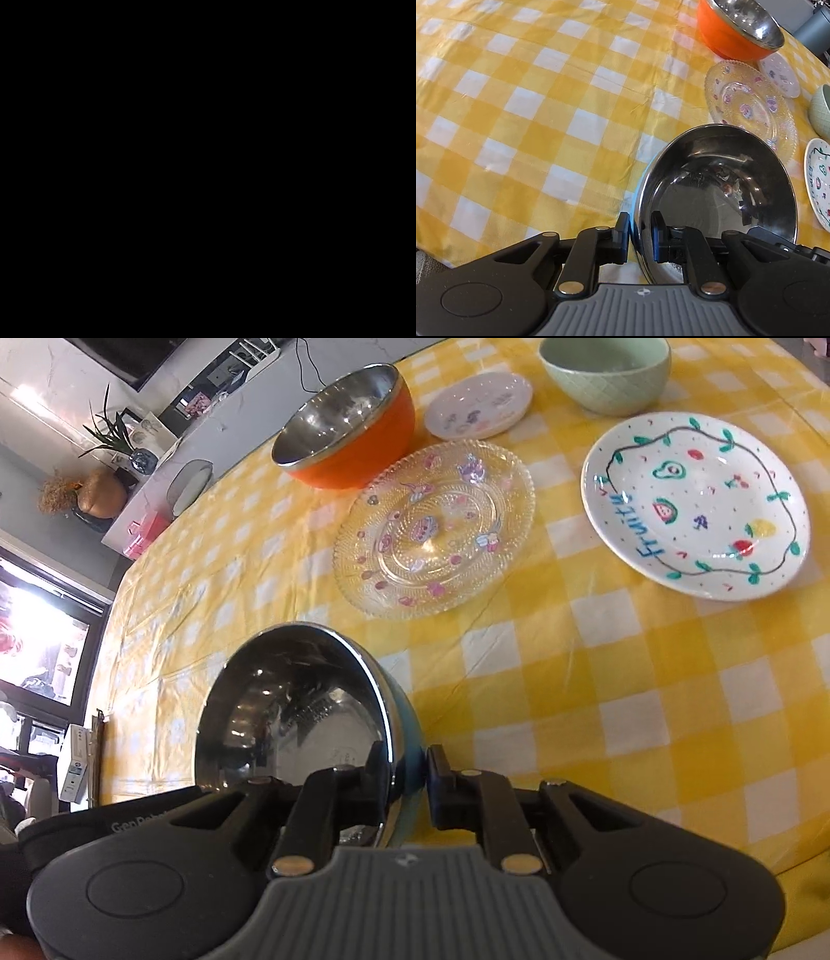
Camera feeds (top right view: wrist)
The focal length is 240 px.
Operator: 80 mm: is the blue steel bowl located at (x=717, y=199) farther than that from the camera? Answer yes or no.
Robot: Yes
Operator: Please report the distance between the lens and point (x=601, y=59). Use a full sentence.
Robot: From the lens, point (x=601, y=59) is about 229 mm away.
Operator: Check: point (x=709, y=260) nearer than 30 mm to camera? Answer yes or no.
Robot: No
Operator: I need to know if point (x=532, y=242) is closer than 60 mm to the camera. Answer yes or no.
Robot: No
